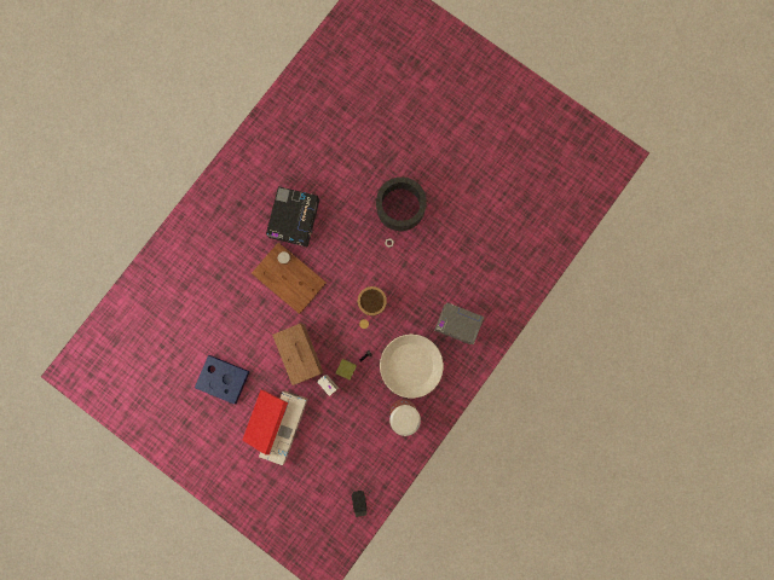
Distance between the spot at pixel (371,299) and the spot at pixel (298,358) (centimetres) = 19 cm
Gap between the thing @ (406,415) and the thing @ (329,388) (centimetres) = 11 cm
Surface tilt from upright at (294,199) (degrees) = 90 degrees
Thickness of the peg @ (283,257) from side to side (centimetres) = 2 cm
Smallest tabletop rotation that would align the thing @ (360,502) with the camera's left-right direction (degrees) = 80 degrees
